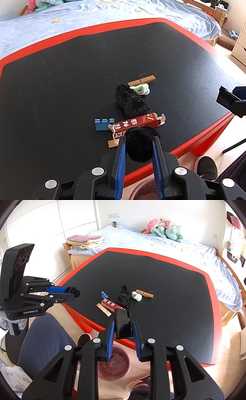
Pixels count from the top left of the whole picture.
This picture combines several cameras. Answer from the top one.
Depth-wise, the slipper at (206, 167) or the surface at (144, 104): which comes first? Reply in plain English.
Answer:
The surface at (144, 104), it seems.
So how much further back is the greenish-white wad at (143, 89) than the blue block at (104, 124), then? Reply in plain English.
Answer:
The gap is 44 mm.
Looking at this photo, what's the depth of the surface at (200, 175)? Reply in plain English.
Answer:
Depth: 559 mm.
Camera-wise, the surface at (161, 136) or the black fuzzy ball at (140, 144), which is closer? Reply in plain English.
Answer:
The black fuzzy ball at (140, 144), it seems.
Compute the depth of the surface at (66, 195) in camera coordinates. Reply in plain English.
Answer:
It's about 65 mm away.
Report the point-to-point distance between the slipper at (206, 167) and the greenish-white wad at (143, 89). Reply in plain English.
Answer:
Around 544 mm.
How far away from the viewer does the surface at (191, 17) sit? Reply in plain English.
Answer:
I'd estimate 816 mm.
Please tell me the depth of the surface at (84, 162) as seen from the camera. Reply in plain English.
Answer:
Estimated at 217 mm.
